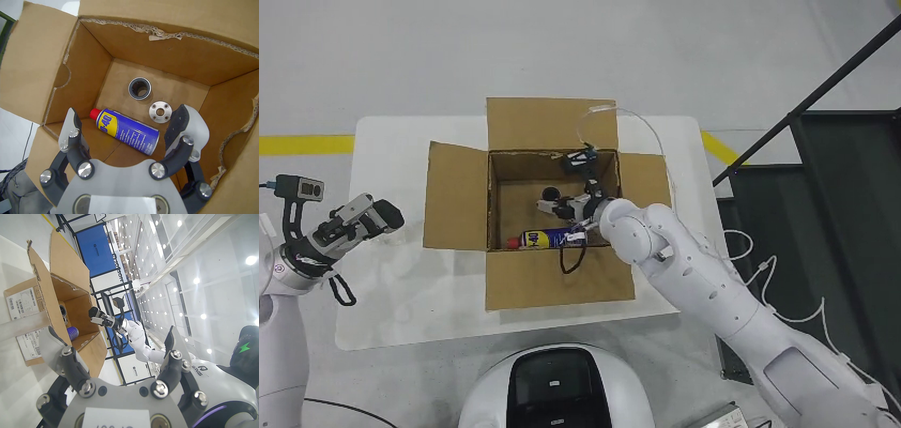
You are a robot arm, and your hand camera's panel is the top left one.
What's the depth to the blue spray can at (125,131)?
=> about 229 millimeters
What's the depth to the round metal flange at (160,112)?
=> about 250 millimeters
What's the depth to the point at (211,169)?
=> about 119 millimeters
What's the depth to the point at (107,84)?
=> about 318 millimeters
What's the depth to the point at (130,121)?
=> about 240 millimeters
What's the depth to the point at (65,53)?
=> about 180 millimeters
